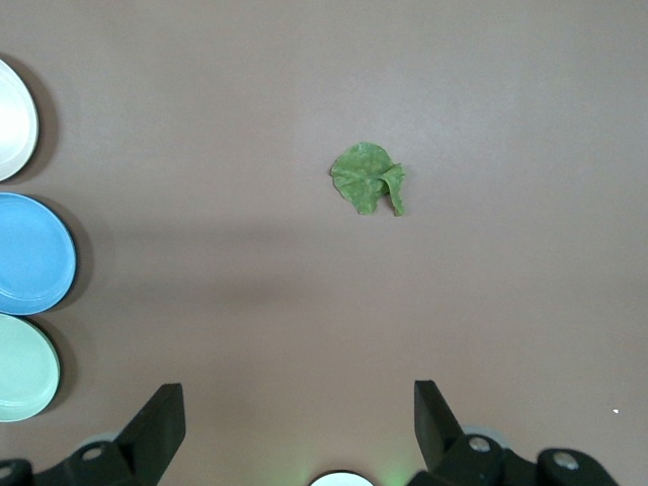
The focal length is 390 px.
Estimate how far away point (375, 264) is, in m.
0.633
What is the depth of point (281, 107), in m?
0.592
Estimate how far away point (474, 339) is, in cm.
65.2
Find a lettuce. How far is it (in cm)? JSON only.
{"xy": [368, 178], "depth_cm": 60.2}
